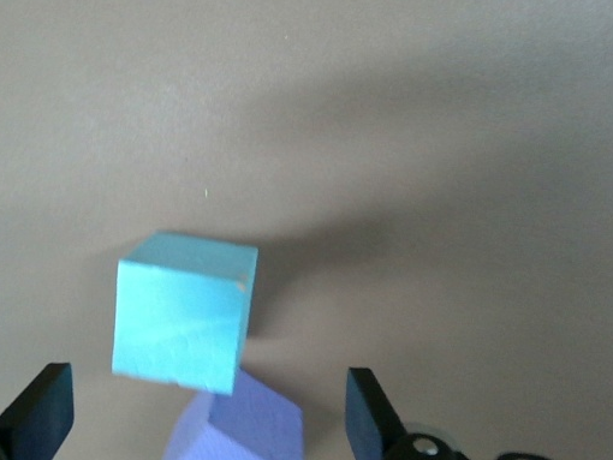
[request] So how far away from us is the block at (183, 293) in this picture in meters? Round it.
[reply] Around 0.22m
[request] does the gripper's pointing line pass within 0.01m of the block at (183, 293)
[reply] No
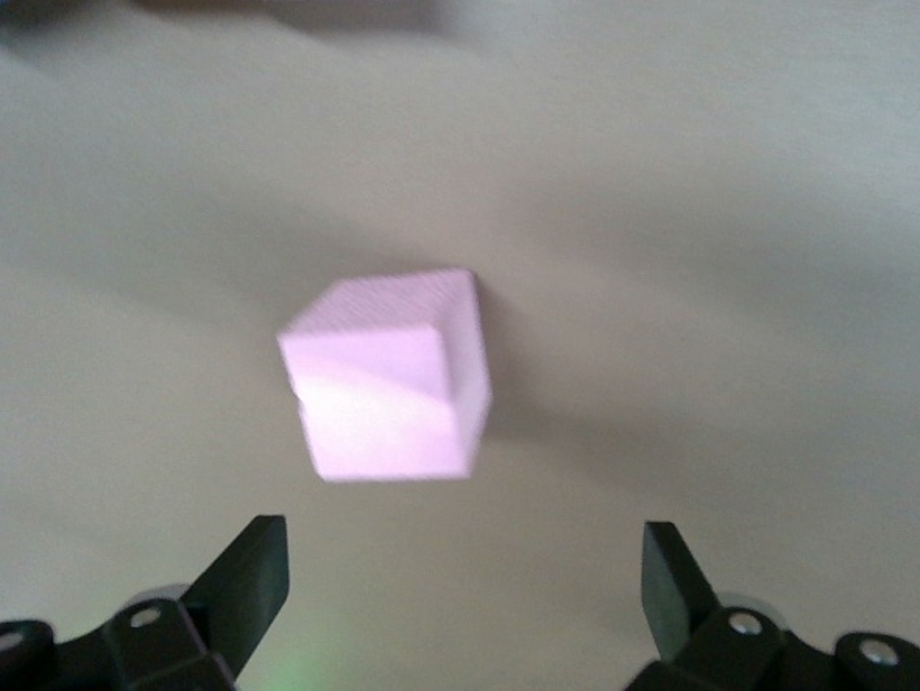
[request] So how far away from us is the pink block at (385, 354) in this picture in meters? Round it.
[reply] Around 0.21m
